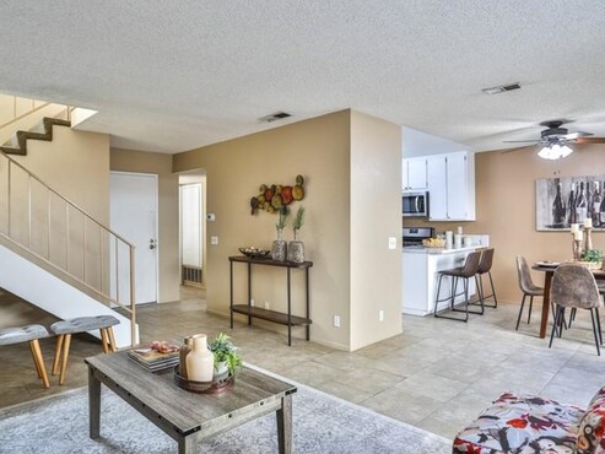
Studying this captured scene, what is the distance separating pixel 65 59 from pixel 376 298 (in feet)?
11.8

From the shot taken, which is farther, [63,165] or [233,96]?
[63,165]

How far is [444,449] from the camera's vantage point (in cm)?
232

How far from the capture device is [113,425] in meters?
2.70

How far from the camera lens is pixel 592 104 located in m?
3.99

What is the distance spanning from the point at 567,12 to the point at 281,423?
9.00 feet

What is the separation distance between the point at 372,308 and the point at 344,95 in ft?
7.50

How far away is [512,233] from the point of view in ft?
21.3

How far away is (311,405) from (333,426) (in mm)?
332

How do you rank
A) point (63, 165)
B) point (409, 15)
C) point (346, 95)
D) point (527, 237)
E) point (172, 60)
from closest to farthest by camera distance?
point (409, 15)
point (172, 60)
point (346, 95)
point (63, 165)
point (527, 237)

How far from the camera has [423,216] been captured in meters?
7.35

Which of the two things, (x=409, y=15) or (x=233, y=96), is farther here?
(x=233, y=96)

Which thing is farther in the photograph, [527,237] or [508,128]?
[527,237]

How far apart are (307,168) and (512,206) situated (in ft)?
12.7

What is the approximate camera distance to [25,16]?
2.38 meters

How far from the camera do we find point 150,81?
3.43 metres

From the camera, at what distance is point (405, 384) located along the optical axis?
3306 millimetres

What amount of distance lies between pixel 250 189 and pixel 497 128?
328cm

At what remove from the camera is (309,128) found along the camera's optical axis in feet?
15.1

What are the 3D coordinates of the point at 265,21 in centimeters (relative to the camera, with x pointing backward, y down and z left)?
(-239, -121, 21)

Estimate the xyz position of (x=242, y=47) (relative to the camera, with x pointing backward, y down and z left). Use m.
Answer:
(-2.75, -1.21, 0.40)

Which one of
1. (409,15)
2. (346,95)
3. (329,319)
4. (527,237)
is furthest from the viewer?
(527,237)

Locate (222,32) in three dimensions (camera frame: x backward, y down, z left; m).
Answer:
(-2.54, -1.21, 0.49)
